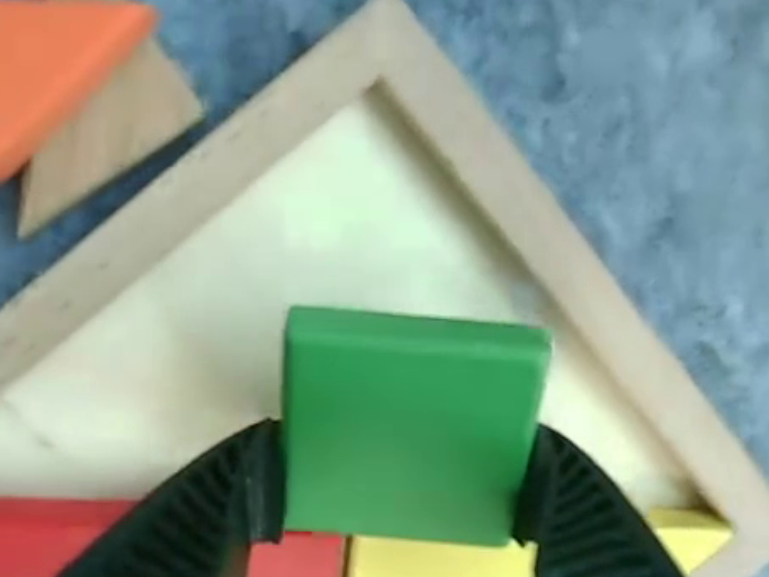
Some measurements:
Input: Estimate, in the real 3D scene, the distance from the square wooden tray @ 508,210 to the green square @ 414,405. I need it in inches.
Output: 1.4 in
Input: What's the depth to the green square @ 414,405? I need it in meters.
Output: 0.105 m
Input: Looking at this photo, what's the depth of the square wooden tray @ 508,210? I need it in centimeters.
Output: 12.0 cm
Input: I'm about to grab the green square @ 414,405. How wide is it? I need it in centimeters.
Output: 3.5 cm
